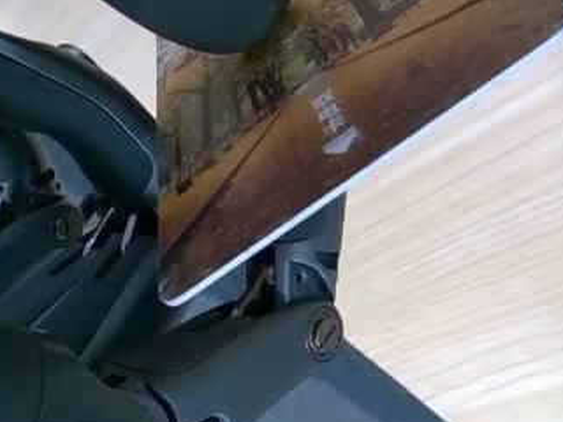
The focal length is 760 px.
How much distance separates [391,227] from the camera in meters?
0.294

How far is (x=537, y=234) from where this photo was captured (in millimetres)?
272

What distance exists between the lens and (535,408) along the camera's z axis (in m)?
0.342

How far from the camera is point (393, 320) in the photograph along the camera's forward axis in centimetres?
33.4

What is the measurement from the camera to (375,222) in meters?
0.295

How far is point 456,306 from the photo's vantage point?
1.028 ft

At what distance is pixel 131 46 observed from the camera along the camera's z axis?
10.80 inches

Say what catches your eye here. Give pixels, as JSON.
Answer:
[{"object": "card", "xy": [347, 81]}]

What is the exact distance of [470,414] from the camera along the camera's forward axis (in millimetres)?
363
